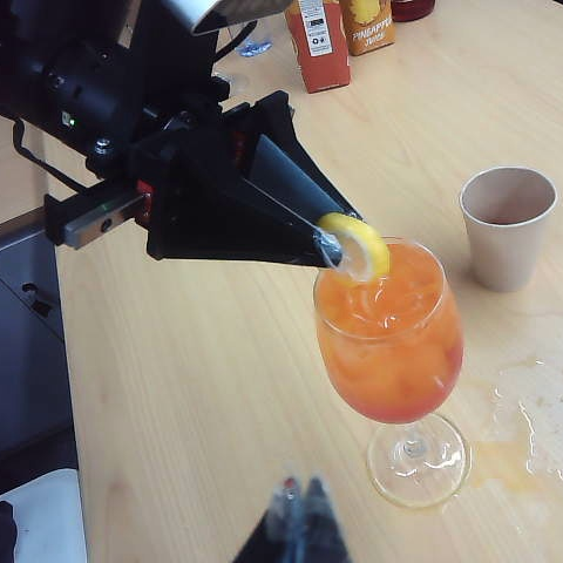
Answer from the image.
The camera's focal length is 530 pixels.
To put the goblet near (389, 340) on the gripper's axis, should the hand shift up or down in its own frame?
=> down
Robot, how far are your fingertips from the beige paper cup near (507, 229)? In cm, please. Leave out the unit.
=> 35.3
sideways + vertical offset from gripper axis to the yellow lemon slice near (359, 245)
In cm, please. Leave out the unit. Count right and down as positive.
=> (0.8, 4.2)
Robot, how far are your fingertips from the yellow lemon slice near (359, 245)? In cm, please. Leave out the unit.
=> 17.7
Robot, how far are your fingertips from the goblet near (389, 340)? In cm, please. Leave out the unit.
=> 14.4
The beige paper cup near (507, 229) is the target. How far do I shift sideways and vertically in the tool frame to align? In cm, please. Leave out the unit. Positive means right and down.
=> (12.1, 10.2)
